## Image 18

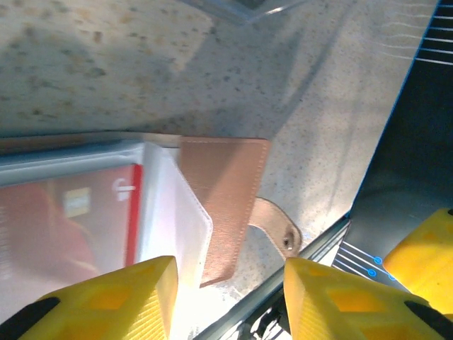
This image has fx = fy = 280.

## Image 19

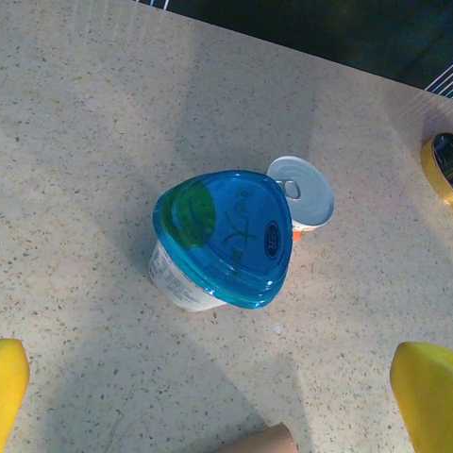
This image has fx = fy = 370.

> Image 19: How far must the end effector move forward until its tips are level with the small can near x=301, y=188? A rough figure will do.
Approximately 26 centimetres.
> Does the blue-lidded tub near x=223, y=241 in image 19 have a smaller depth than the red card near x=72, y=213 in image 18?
No.
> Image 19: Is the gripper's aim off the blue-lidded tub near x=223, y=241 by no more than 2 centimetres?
No.
